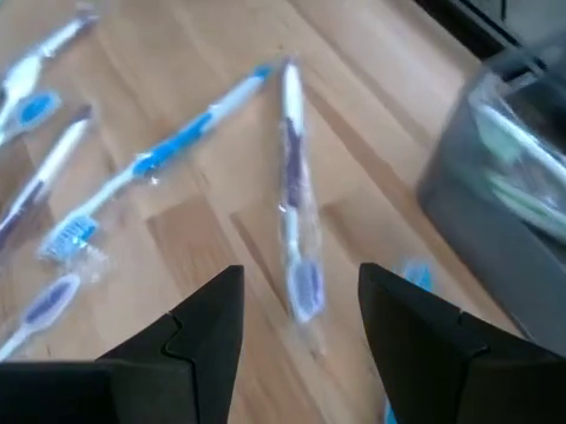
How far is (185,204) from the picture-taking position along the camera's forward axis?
220 mm

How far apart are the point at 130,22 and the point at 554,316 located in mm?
333

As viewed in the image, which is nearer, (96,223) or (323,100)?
(96,223)

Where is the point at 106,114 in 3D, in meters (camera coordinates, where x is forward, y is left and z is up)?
(0.246, 0.116, 0.064)

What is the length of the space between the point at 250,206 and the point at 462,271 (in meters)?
0.12

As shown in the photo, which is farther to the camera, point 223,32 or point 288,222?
point 223,32

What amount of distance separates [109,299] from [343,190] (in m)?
0.14

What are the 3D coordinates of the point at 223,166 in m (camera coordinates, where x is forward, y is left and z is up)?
(0.234, 0.037, 0.028)

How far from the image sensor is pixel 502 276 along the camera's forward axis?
0.20m

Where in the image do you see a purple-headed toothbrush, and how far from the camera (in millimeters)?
(295,224), 216 millimeters

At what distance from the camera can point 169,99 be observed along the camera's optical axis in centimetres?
25.6

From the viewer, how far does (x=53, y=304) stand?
18.1 cm

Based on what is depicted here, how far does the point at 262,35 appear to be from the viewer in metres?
0.29

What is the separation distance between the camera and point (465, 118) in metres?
0.18

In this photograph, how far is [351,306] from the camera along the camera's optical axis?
199mm

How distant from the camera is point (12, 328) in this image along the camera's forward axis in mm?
181

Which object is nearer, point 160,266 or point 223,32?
point 160,266

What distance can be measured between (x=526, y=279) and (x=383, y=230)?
0.240 feet
